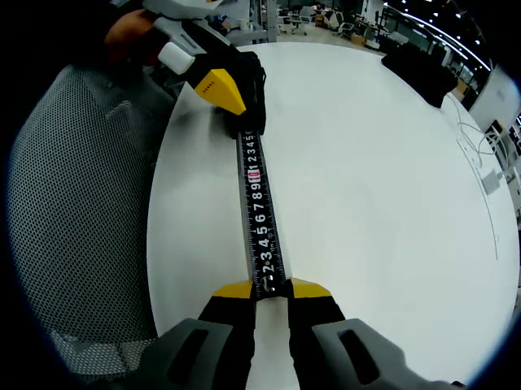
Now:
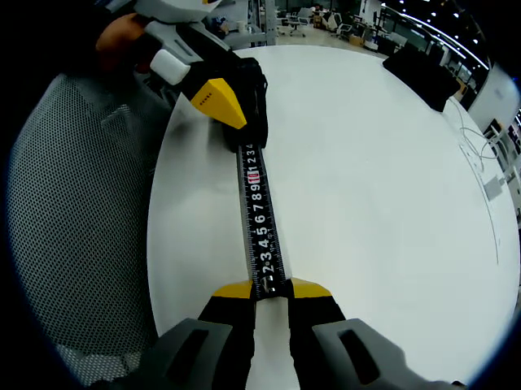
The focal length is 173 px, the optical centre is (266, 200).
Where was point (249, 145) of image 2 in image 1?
[248, 132]
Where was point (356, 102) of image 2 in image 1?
[353, 95]
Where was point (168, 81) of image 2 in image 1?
[174, 71]
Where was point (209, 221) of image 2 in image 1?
[209, 201]
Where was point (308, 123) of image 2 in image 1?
[304, 113]
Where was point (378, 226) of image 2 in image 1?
[373, 209]
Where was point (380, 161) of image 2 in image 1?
[375, 149]
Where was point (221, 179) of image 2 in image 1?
[221, 163]
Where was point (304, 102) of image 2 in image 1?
[301, 95]
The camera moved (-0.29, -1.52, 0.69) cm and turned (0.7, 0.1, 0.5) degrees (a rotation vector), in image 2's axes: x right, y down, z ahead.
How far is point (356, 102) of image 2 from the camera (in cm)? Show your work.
In image 1: (353, 95)
Lens distortion: too large to triangulate
Estimated depth ≈ 21.5 cm
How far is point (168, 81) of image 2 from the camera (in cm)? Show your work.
In image 1: (174, 71)
Lens distortion: too large to triangulate
Estimated depth ≈ 9.5 cm
